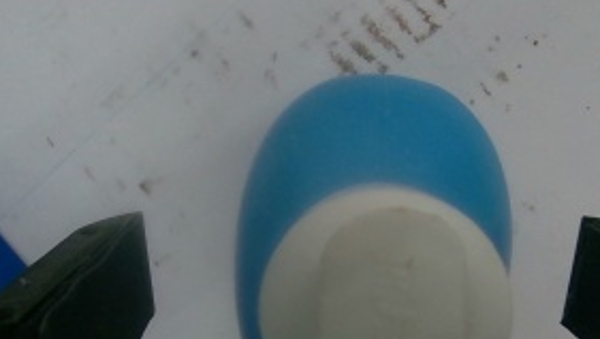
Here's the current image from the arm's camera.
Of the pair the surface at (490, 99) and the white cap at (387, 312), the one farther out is the surface at (490, 99).
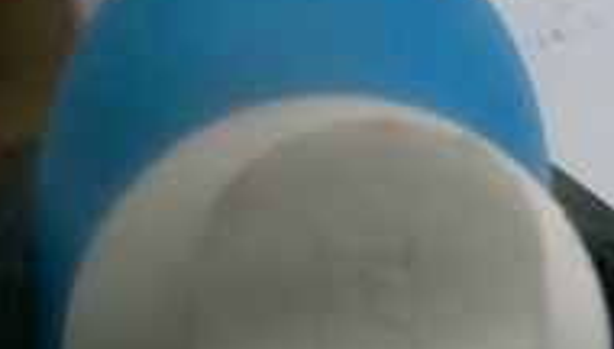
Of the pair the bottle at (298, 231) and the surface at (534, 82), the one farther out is the surface at (534, 82).
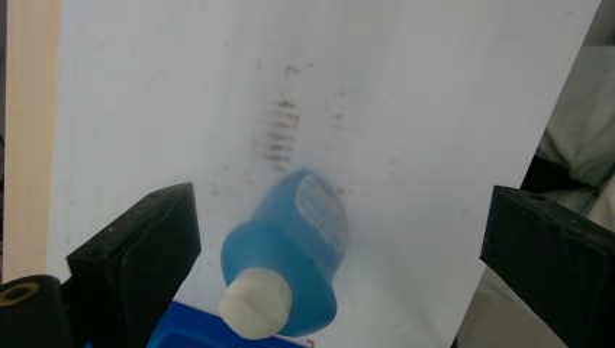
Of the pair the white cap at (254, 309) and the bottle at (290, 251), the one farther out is the bottle.
